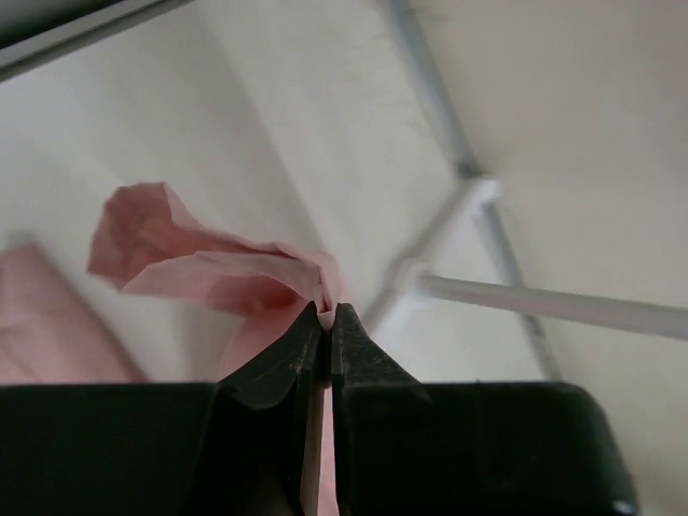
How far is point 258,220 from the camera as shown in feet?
1.277

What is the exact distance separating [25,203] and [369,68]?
343 millimetres

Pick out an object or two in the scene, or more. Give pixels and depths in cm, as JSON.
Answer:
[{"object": "grey upright post", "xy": [435, 102], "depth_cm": 51.2}]

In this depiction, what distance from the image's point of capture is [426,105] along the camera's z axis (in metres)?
0.506

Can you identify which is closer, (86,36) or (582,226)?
(86,36)

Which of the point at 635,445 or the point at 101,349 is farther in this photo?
the point at 635,445

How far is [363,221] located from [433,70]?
202 mm

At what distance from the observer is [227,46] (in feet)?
1.198

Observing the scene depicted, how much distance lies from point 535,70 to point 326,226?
0.251 meters

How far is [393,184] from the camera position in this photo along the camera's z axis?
48.4 centimetres

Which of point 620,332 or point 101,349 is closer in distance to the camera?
point 101,349

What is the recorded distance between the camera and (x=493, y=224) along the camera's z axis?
23.15 inches

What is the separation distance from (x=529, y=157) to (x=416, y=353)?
265mm

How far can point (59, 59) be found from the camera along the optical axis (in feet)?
0.974

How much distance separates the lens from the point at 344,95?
438 millimetres

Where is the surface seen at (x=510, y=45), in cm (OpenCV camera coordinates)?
(15.7, -21.0, 40.0)

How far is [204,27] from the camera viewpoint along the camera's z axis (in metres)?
0.354

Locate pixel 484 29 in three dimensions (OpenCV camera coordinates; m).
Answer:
(0.135, -0.231, 0.410)
